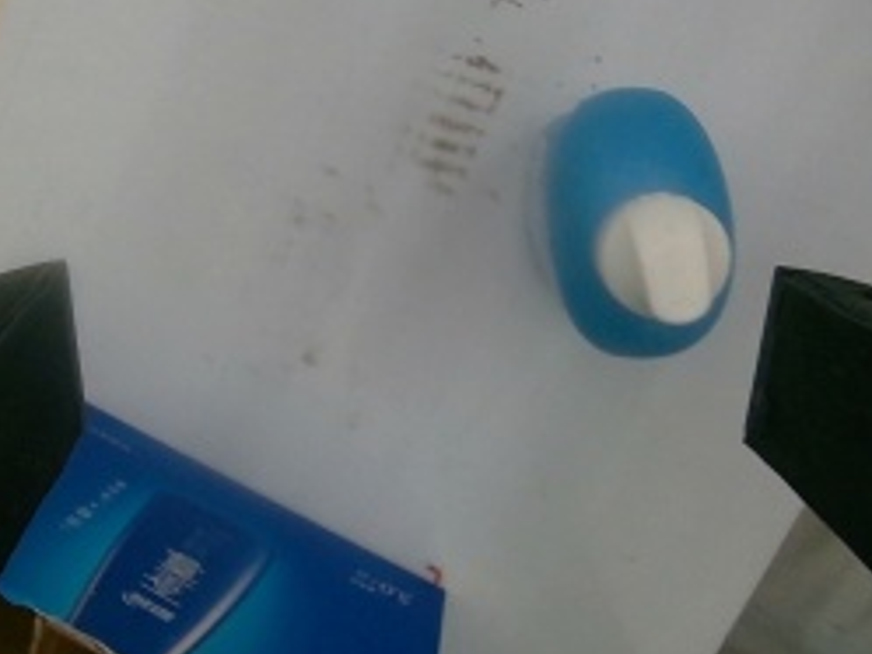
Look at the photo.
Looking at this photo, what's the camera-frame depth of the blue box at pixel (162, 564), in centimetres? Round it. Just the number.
33
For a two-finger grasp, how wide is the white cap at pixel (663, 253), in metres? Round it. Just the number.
0.03
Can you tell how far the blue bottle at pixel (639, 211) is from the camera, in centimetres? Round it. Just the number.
20
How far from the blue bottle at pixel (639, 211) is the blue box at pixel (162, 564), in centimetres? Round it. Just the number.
25
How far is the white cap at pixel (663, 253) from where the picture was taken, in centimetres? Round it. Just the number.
19
